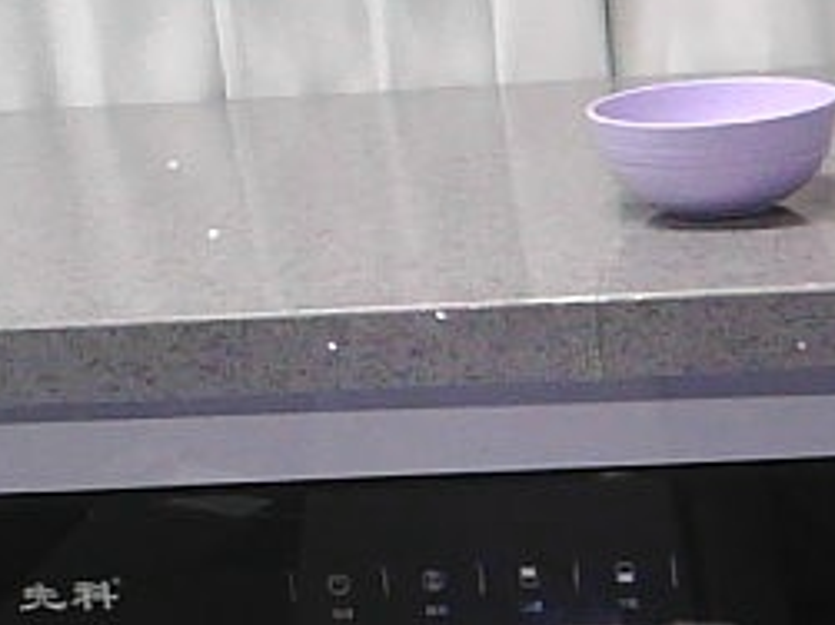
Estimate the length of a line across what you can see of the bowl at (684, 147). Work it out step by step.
Actual size ≈ 11.3 cm
Edge pixels: (600, 147), (826, 147)
Apparent size = 826 - 600 = 226 px
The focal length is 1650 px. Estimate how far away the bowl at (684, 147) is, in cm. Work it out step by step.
Depth = focal length · actual size / apparent size = 1650 · 11.3 / 226 = 82.5 cm
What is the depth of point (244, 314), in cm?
75.3
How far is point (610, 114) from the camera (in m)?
0.885
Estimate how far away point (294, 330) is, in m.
0.745
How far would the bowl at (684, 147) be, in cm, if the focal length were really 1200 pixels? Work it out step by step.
Depth = focal length · actual size / apparent size = 1200 · 11.3 / 226 = 60.0 cm
